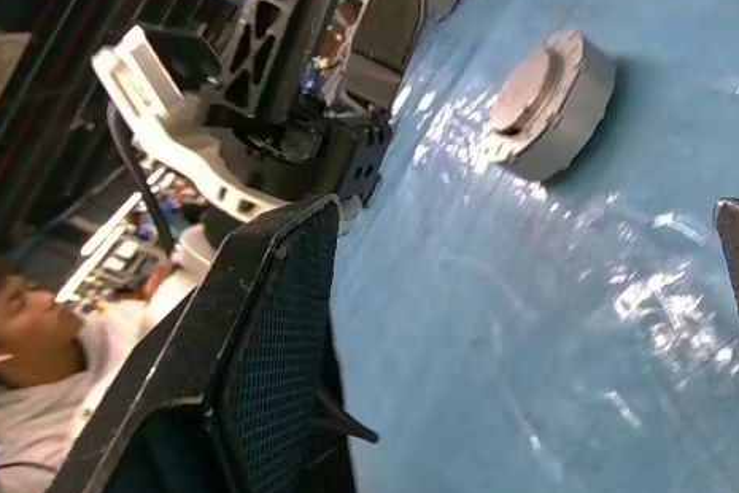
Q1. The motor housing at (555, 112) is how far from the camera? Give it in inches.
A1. Close to 13.7 in.

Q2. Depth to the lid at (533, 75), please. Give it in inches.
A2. 14.9 in or so.

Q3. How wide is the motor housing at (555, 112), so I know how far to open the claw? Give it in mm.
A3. About 87 mm.

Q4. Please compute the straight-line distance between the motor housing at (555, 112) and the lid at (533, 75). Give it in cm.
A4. Best guess: 4.0 cm.

